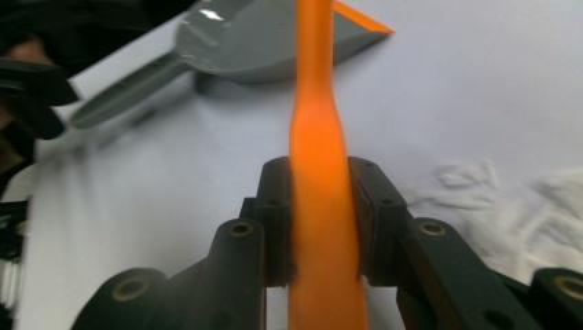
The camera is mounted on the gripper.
| pixel [487, 139]-to-pixel [139, 208] depth gap | 5 centimeters. |
| pixel [57, 228] depth | 23 centimeters. |
| pixel [352, 187] compared to pixel [292, 32], nearer | Pixel [352, 187]. |
| pixel [345, 211] z distance from camera | 9 centimeters. |
| depth to pixel [343, 220] | 8 centimeters. |
